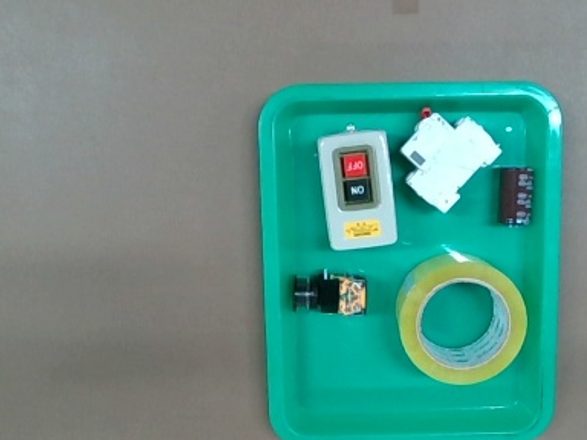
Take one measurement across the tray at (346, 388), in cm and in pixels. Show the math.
Actual span ≈ 26.1 cm
Edge pixels: (264, 267), (558, 262)
Span in the image = √((558 − 264)² + (267 − 262)²) = 294 px
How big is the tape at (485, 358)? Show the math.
Actual span ≈ 11.6 cm
Edge pixels: (400, 290), (518, 349)
Span in the image = √((518 − 400)² + (349 − 290)²) = 132 px
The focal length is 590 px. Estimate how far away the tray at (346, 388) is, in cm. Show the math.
Distance = focal length × actual span ÷ span in the image = 590 × 26.1 ÷ 294 = 52.4 cm
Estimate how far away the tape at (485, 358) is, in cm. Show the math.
Distance = focal length × actual span ÷ span in the image = 590 × 11.6 ÷ 132 = 51.8 cm
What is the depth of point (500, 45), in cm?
52.8
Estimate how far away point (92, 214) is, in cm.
54.6
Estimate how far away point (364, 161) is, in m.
0.491
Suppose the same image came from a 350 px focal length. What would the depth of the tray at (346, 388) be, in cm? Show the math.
Distance = focal length × actual span ÷ span in the image = 350 × 26.1 ÷ 294 = 31.1 cm
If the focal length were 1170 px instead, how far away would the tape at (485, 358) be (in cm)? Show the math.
Distance = focal length × actual span ÷ span in the image = 1170 × 11.6 ÷ 132 = 102.8 cm
